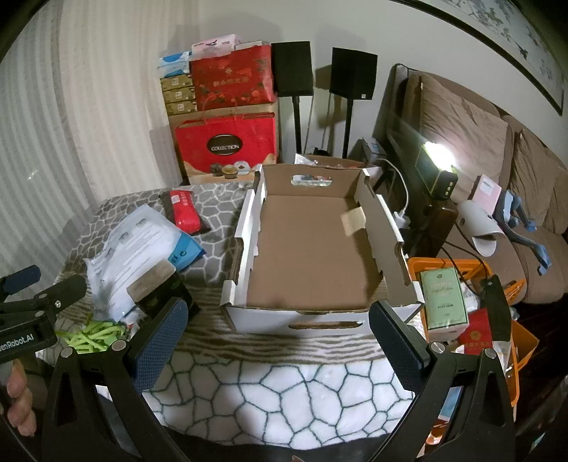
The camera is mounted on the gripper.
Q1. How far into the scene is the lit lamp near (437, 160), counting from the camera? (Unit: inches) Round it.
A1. approximately 16 inches

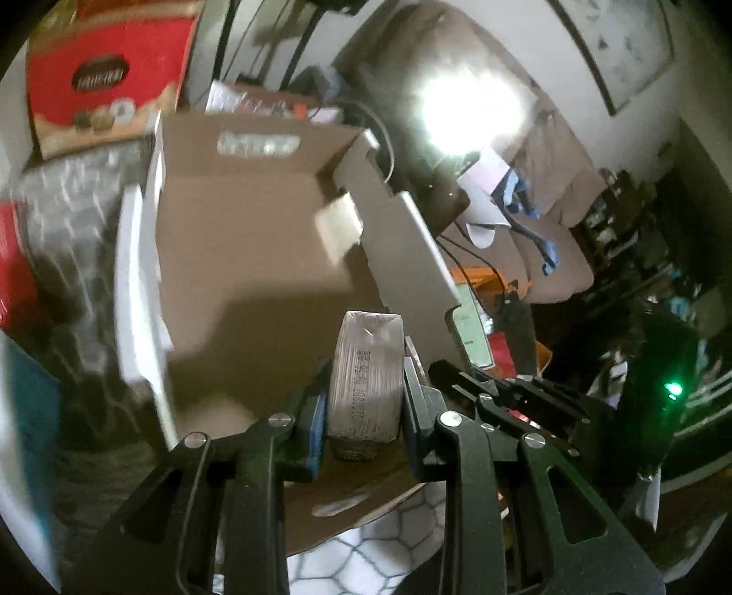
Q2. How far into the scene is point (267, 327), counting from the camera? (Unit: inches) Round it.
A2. approximately 7 inches

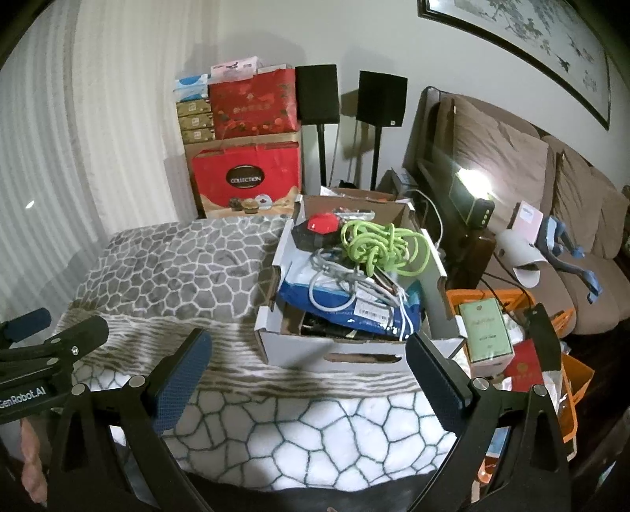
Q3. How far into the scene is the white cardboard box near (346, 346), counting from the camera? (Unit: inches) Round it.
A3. approximately 7 inches

